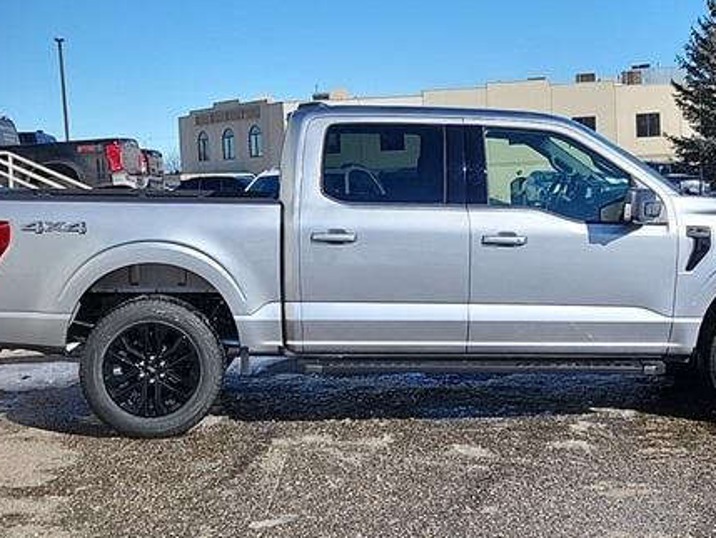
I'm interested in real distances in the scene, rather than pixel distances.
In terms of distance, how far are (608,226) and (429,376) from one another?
220cm

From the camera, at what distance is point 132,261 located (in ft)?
17.2

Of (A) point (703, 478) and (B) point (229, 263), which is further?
(B) point (229, 263)

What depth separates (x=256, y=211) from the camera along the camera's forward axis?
5245mm

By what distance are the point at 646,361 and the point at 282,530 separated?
2491 millimetres

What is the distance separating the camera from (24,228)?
17.2ft

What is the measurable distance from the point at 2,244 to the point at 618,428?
3.86 meters

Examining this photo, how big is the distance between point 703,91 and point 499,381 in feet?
102

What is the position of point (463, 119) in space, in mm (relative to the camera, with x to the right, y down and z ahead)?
(650, -924, 5334)

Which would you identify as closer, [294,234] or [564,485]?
[564,485]

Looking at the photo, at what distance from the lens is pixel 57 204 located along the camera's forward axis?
5243 millimetres

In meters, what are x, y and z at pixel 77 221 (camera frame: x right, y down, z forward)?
(-1.65, -0.28, 5.24)

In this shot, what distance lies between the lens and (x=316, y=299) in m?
5.25

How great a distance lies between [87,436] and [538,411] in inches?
113

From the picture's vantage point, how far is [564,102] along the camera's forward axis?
4923cm

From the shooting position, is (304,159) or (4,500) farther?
(304,159)

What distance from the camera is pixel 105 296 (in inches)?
218

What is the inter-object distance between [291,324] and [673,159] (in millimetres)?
39535

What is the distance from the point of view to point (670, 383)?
634cm

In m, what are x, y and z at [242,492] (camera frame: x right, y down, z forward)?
(-0.58, 1.12, 4.47)

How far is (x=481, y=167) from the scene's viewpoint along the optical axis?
5.26 meters
